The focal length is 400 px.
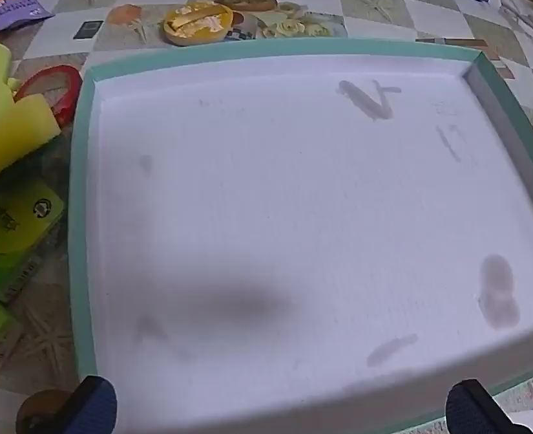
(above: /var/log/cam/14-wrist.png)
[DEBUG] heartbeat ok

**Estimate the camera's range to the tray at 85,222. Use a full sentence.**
The range from the camera to the tray at 85,222 is 179 millimetres.

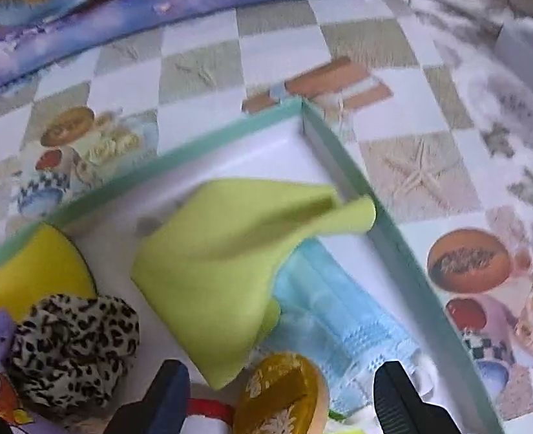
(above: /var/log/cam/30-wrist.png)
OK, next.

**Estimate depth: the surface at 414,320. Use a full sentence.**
The surface at 414,320 is at a depth of 187 millimetres.

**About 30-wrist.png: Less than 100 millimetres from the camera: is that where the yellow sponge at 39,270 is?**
No.

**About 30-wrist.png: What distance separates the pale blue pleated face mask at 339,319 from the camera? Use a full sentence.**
Along the camera's viewing axis, the pale blue pleated face mask at 339,319 is 167 millimetres out.

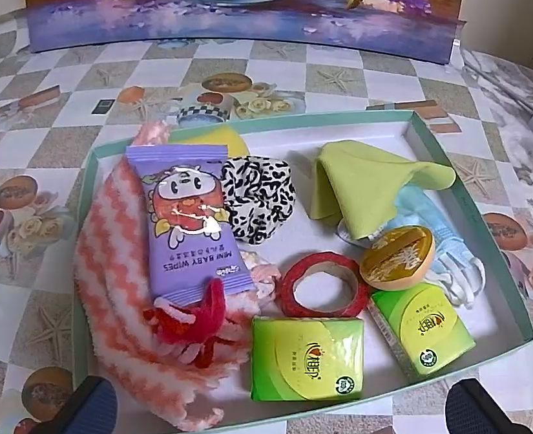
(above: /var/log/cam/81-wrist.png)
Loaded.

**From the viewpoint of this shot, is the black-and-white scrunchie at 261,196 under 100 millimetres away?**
No.

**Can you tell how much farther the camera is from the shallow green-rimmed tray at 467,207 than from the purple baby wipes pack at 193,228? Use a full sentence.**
The front-to-back separation from the purple baby wipes pack at 193,228 back to the shallow green-rimmed tray at 467,207 is 67 millimetres.

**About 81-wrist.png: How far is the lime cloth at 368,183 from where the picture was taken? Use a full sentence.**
The distance from the camera to the lime cloth at 368,183 is 257 millimetres.

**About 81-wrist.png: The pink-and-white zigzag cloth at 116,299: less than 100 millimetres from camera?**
No.

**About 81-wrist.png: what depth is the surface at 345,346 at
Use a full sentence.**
The distance between the lens and the surface at 345,346 is 206 millimetres.

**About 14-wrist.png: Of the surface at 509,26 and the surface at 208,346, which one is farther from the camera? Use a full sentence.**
Between the surface at 208,346 and the surface at 509,26, the one lying at greater depth is the surface at 509,26.

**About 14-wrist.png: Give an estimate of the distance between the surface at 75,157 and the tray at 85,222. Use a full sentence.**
The direct distance between the surface at 75,157 and the tray at 85,222 works out to 37 millimetres.

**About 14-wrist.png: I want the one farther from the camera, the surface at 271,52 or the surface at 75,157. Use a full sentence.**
Comparing the surface at 75,157 and the surface at 271,52, the more distant object is the surface at 271,52.

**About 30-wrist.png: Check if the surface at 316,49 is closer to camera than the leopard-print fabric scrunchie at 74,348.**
No.

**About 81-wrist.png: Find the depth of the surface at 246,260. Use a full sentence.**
The depth of the surface at 246,260 is 247 millimetres.

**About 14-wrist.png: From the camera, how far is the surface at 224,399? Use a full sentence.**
The distance between the lens and the surface at 224,399 is 167 millimetres.

